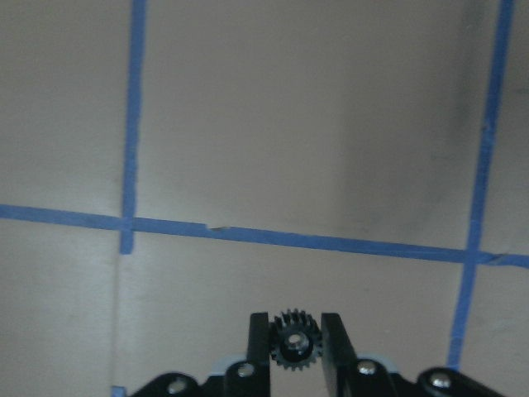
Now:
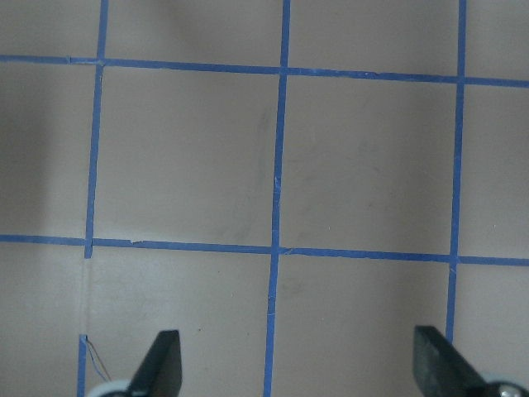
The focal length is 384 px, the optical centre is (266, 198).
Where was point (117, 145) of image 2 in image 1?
[186, 36]
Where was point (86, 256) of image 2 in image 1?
[120, 250]
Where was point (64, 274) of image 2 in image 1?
[80, 279]
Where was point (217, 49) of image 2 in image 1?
out of view
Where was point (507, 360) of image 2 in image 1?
out of view
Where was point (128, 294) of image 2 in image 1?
[196, 321]
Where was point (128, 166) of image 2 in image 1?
[206, 82]
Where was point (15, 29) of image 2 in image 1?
out of view
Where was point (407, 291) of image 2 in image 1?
out of view
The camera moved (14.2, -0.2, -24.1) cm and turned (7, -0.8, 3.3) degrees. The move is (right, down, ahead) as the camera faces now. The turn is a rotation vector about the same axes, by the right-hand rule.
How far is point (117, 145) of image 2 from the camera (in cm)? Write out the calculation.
Same point in image 1: (186, 36)
Lens distortion: small
Corrected for the turn = (186, 36) rotated by (-7, 0.8, -3.3) degrees = (187, 94)
Disparity in x = 187 - 117 = 70 px
Pixels from centre = 187 - 266 = -79 px
Depth = (focal length * move right - pixels from centre * move ahead) / disparity = (384 * 14.2 - (-79) * (-24.1)) / 70 = (5452.8 - 1903.9) / 70 = 3548.9 / 70 = 50.7 cm
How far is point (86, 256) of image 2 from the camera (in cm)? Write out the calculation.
Same point in image 1: (120, 250)
Lens distortion: small
Corrected for the turn = (120, 250) rotated by (-7, 0.8, -3.3) degrees = (127, 307)
Disparity in y = 307 - 256 = 51 px
Pixels from centre = 307 - 198 = 109 px
Depth = (focal length * move down - pixels from centre * move ahead) / disparity = (384 * (-0.2) - 109 * (-24.1)) / 51 = (-76.8 - (-2626.9)) / 51 = 2550.1 / 51 = 50.0 cm
